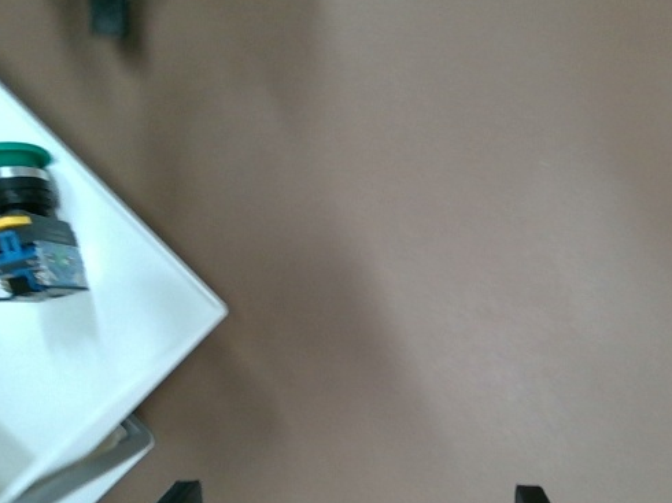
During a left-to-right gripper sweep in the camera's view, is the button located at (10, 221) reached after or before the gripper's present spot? before
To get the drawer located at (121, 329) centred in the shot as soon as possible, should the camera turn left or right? left
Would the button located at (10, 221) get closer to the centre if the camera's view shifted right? no
